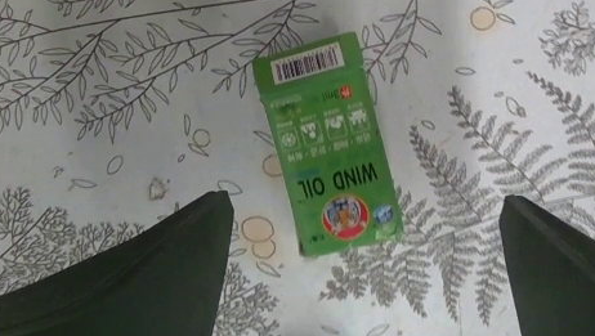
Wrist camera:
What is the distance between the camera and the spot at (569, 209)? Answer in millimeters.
Somewhere near 199 mm.

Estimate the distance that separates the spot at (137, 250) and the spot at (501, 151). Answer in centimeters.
They're about 13.6 cm apart.

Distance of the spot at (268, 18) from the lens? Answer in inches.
I'd say 7.3 in.

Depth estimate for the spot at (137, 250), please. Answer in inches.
4.3 in, roughly.

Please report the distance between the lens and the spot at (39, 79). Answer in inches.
That's 7.5 in.

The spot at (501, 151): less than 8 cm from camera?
no

